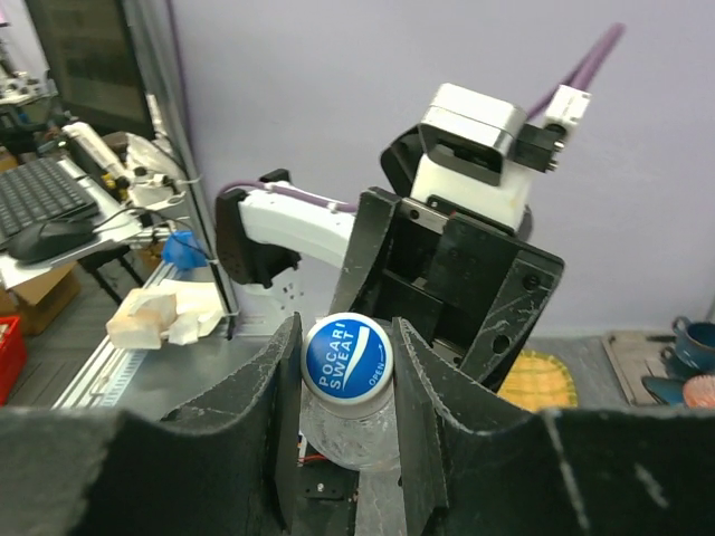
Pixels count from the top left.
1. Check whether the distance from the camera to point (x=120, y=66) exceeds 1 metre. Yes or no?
no
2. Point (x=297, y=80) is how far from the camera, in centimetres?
70 centimetres
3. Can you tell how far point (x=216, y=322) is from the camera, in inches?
38 inches
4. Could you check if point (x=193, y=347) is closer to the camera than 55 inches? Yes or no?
yes
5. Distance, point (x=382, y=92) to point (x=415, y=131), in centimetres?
45 centimetres
